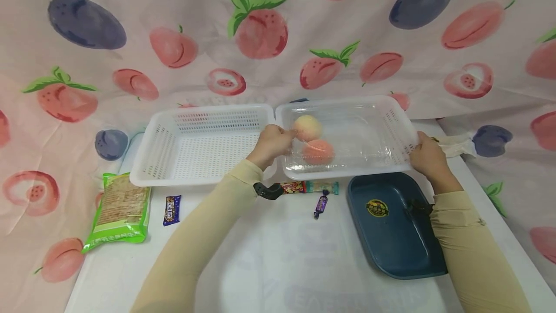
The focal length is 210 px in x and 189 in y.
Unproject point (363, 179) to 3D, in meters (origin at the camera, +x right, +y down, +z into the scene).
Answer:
(0.233, 0.066, 0.564)

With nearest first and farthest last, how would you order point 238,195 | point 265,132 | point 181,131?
point 238,195 < point 265,132 < point 181,131

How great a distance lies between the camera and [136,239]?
494 mm

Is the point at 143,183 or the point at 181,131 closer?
the point at 143,183

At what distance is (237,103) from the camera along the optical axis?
23.75 inches

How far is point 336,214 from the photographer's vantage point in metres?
0.525

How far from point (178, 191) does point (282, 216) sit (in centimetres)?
29.8

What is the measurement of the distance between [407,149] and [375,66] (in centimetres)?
24.5

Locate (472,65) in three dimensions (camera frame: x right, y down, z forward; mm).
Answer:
(456, -238, 486)

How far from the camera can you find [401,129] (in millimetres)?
568

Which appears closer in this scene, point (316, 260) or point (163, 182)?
point (316, 260)

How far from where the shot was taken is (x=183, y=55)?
440mm

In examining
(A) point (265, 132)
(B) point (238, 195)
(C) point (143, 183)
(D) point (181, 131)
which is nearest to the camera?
(B) point (238, 195)

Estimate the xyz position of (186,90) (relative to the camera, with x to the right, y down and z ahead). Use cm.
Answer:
(-23.9, -19.6, 55.4)

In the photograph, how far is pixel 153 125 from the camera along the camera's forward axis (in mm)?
585

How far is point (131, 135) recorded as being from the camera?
0.668 m

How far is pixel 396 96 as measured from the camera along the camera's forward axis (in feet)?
1.991

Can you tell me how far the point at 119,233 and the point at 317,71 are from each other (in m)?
0.630

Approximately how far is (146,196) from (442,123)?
0.905m

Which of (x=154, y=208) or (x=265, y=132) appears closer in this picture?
(x=265, y=132)

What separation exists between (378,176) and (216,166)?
45.7 cm

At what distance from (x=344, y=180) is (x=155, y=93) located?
0.552 m

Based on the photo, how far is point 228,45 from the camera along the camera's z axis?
437 millimetres
